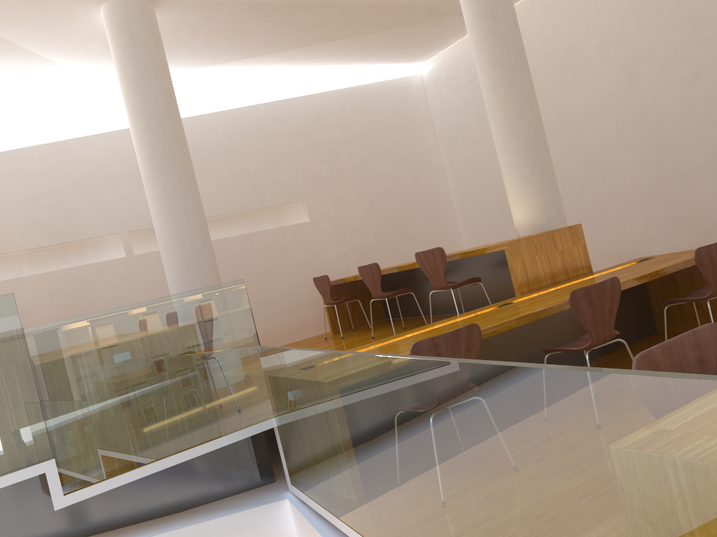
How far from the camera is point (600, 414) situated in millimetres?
1150

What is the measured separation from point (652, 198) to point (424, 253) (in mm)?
2767

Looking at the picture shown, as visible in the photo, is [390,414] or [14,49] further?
[14,49]

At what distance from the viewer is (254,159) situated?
292 inches

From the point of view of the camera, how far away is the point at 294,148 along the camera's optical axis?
768cm

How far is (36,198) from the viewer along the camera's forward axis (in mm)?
6268

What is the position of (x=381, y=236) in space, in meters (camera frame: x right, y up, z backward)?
(0.30, 0.42, -8.12)

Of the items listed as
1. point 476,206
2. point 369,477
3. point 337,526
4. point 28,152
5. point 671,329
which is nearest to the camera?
point 369,477

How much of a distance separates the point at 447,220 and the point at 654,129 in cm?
323

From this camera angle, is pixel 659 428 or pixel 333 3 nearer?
pixel 659 428

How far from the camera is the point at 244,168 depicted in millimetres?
7344

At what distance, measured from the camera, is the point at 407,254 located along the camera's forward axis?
829cm

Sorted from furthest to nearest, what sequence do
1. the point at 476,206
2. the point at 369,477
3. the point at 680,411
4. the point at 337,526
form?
the point at 476,206
the point at 337,526
the point at 369,477
the point at 680,411

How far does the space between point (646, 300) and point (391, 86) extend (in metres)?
4.88

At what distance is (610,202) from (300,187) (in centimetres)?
356

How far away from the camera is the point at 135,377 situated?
9.91ft

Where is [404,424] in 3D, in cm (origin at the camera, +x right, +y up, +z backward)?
(14, -48, -192)

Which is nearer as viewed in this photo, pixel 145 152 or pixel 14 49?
pixel 145 152

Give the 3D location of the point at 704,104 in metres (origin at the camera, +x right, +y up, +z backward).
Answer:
(3.05, 1.45, -5.48)

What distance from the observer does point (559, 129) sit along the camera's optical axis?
6.89m

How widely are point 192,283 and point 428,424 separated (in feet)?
11.8

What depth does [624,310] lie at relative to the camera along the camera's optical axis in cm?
472

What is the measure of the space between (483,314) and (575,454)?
2499mm
